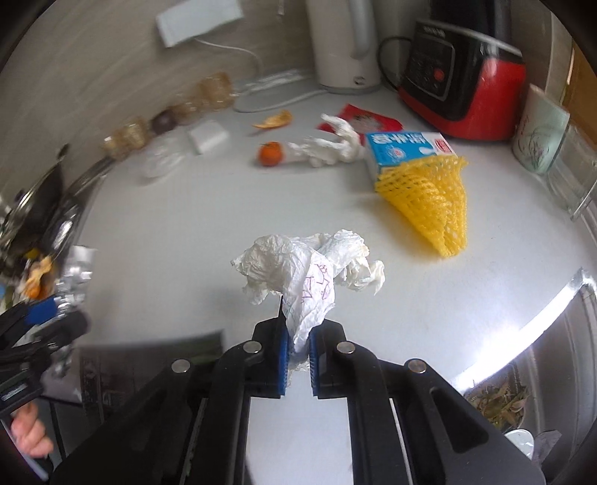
What's the distance from my viewpoint to the white counter at column 187, row 231? Tell me briefly.

Approximately 27.4 centimeters.

Which is the closer of the two, the crumpled white paper at column 310, row 276 or the spot at column 147, row 102? Tell me briefly.

Looks like the crumpled white paper at column 310, row 276.

Tell me how far it is between the crumpled white paper at column 310, row 276 and the spot at column 303, row 410. Tell me briefly.

It's about 12.8 centimeters.

How much distance separates the camera from the spot at column 303, row 410? Tell me briefly.

Close to 14.9 centimeters.

From the camera's point of view, which is nearer: the spot at column 190, row 134 or the spot at column 384, row 220? Tell me briefly.

The spot at column 384, row 220, I think.

Is the camera more than 50 centimeters away from the spot at column 193, row 327?

no

What's the depth of the spot at column 389, row 169 in this frame? Tell me briefly.

Depth: 21.5 centimeters.

